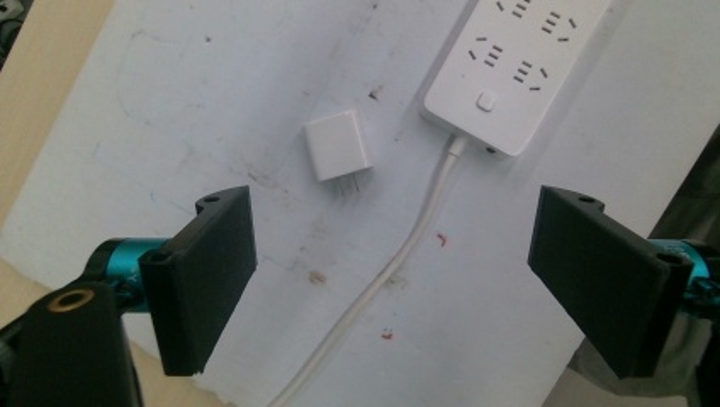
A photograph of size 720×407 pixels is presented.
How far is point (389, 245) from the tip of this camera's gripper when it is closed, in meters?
0.205

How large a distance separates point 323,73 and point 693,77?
0.991 ft

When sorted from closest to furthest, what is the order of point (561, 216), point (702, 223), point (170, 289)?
point (170, 289), point (561, 216), point (702, 223)

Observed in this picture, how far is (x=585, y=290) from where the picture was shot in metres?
0.086

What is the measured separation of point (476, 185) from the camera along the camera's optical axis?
12.17 inches

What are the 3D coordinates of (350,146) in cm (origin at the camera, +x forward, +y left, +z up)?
(28.9, 0.8, 4.5)

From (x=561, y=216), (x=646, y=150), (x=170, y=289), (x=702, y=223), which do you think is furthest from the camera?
(x=702, y=223)

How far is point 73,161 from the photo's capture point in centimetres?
33.5

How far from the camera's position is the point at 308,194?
32.0 centimetres

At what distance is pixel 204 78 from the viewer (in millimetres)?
324

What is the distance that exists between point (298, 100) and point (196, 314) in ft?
0.883

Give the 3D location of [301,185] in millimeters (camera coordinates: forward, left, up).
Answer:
(320, 51, 16)

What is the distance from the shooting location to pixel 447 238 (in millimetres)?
312

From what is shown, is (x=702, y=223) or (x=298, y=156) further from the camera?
(x=702, y=223)

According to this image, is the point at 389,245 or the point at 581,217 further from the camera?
the point at 389,245

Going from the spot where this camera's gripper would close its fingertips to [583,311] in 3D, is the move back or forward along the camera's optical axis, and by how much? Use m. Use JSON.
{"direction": "back", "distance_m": 0.026}

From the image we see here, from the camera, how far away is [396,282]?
12.46 inches

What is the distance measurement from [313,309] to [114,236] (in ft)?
0.636

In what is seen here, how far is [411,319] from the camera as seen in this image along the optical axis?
1.036 feet

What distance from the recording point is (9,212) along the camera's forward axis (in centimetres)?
34.1

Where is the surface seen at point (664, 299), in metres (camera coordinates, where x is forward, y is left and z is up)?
(0.067, -0.056, -0.018)

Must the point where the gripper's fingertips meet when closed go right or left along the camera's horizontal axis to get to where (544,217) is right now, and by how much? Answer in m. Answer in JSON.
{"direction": "right", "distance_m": 0.044}

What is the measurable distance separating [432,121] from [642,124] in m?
0.172

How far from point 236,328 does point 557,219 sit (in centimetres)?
30.2

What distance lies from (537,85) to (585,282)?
9.19 inches

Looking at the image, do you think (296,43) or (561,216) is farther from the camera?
(296,43)

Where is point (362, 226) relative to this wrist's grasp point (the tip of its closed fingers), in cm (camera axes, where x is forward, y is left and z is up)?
(20.4, 0.8, -1.2)
